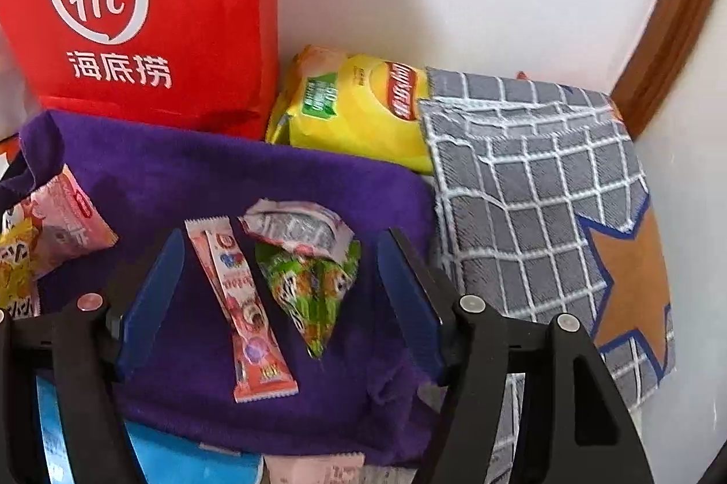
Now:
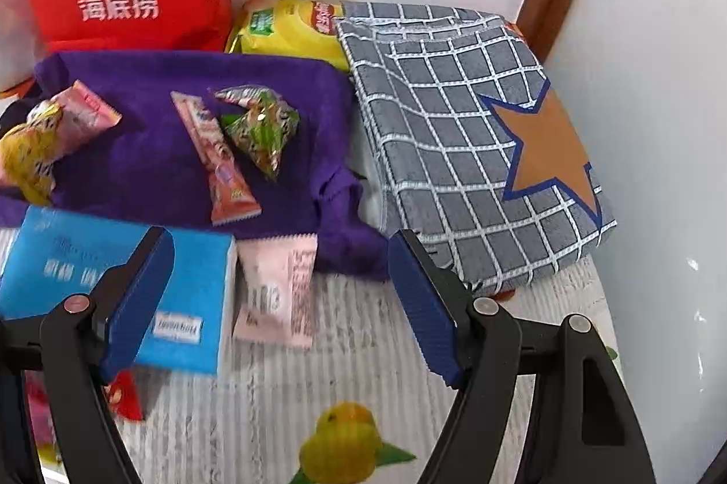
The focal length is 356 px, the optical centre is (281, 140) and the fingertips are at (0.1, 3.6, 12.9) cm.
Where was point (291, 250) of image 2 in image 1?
[331, 465]
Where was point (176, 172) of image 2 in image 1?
[190, 317]
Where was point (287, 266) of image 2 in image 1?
[324, 481]
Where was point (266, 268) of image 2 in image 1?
[297, 481]
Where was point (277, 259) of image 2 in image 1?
[312, 473]
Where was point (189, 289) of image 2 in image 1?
out of view
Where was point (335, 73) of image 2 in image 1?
[414, 183]
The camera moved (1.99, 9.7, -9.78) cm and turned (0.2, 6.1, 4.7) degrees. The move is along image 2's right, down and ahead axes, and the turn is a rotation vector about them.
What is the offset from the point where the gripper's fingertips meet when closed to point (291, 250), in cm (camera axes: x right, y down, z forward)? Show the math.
In image 1: (331, 465)
Lens distortion: too large to triangulate
Depth by eye ≈ 22.4 cm
Right of the camera ≈ 0.6 cm
Down from the camera ≈ 7.2 cm
From the fingertips = (right, down, depth) - fingertips = (0.6, 7.2, 22.4) - (0.1, 3.6, 12.9) = (0.5, 3.6, 9.5) cm
Is that point where the fingertips would close? no
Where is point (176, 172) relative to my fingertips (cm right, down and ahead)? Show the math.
In image 1: (190, 317)
Lens distortion: too large to triangulate
Depth by eye ≈ 29.6 cm
Right of the camera ≈ -9.1 cm
Down from the camera ≈ 2.7 cm
From the fingertips = (right, down, depth) - fingertips = (-9.1, 2.7, 29.6) - (0.1, 3.6, 12.9) = (-9.2, -0.9, 16.7) cm
Is that point where the fingertips would close? no
